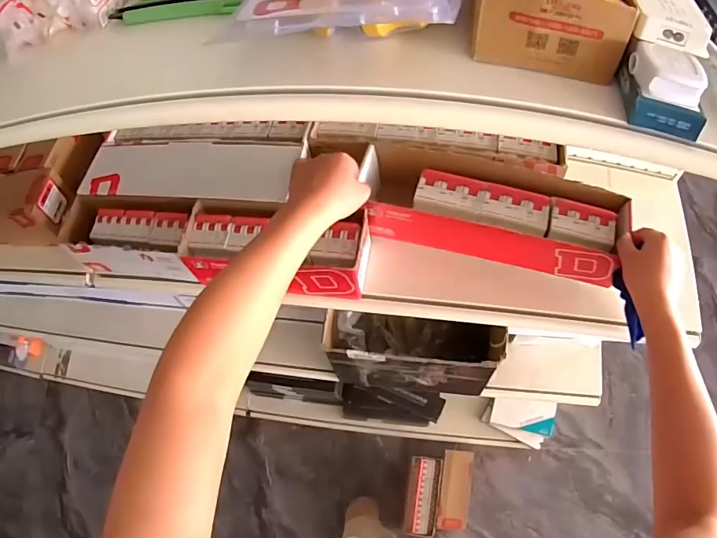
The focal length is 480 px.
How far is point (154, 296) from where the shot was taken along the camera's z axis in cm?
106.5

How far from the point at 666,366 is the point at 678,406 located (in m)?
0.042

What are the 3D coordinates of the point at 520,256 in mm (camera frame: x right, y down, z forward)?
(193, -18, 555)

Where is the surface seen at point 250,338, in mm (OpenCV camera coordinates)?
(-91, 57, 396)

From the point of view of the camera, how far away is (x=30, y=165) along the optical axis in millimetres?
656

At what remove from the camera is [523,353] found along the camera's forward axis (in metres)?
0.901

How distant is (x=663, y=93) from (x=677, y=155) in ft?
0.172

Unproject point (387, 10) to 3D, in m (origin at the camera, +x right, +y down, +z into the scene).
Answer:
(0.016, -0.174, 0.288)

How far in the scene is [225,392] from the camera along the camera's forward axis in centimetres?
36.4

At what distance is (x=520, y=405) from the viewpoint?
1227mm

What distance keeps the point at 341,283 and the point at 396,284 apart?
0.077 m

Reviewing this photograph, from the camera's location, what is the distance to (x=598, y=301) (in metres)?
0.580

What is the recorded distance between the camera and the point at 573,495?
131.8cm

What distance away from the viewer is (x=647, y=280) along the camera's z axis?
1.440 ft

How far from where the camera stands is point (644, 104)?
25.8 cm

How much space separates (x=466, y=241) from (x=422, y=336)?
0.304 meters
